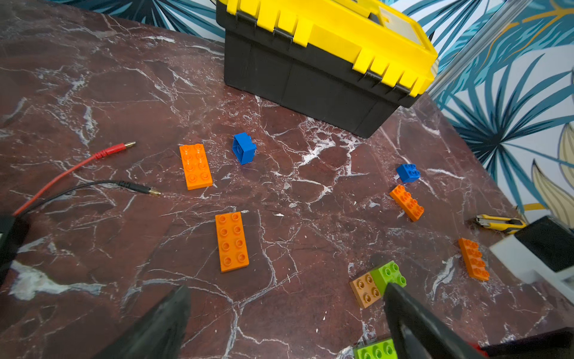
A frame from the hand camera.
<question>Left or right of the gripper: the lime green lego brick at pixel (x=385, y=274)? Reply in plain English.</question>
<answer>In the photo, the lime green lego brick at pixel (x=385, y=274) is found to the right of the gripper.</answer>
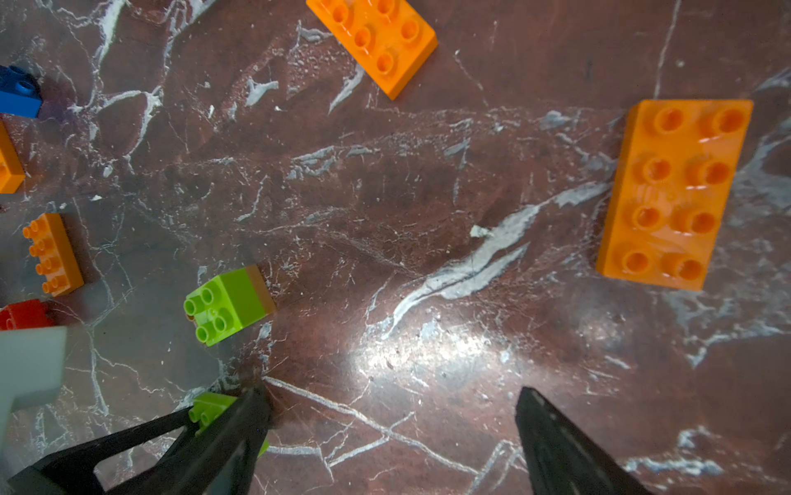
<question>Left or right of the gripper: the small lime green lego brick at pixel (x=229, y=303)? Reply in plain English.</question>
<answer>In the photo, the small lime green lego brick at pixel (x=229, y=303) is found to the left of the gripper.</answer>
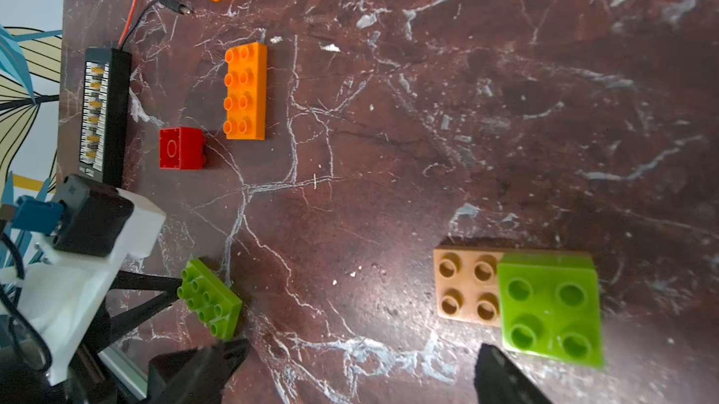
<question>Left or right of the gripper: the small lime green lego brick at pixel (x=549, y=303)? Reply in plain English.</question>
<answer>In the photo, the small lime green lego brick at pixel (x=549, y=303) is found to the right of the gripper.</answer>
